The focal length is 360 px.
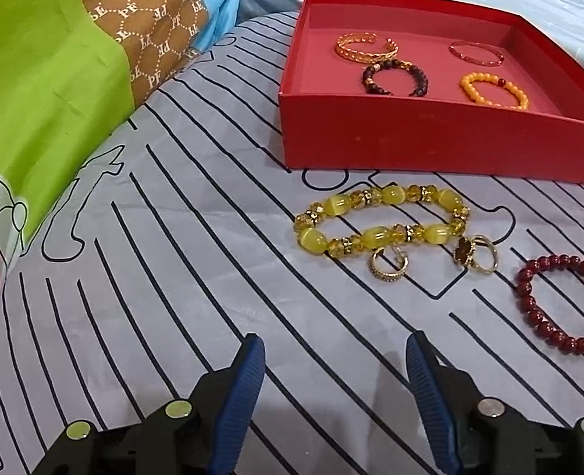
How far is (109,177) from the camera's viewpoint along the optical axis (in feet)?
0.681

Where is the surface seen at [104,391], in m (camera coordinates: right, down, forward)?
(-0.084, 0.066, 0.131)

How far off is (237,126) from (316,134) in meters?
0.075

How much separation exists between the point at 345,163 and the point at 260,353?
118 mm

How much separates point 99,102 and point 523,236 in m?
0.295

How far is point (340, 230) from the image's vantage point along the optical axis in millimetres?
174

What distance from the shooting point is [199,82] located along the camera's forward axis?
0.274 metres

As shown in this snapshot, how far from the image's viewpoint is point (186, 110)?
0.810 feet

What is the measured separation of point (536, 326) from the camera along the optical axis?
13.4cm

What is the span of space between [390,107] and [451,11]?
0.258 meters

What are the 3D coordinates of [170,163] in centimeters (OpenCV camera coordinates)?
(-7.7, -4.6, 21.2)

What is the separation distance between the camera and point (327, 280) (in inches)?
6.23

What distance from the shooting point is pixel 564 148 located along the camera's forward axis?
6.35 inches

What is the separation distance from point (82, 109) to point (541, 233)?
1.020 ft

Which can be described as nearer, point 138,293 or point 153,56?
point 138,293

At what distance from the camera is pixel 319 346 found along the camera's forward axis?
140 millimetres

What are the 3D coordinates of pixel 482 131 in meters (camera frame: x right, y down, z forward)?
(0.099, -0.057, 0.164)

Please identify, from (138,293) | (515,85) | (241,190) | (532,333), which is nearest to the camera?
(532,333)

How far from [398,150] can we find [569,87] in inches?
8.05

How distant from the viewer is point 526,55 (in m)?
0.281

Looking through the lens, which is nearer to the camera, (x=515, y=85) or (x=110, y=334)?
(x=110, y=334)

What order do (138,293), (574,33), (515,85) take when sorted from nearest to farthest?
(138,293) < (515,85) < (574,33)
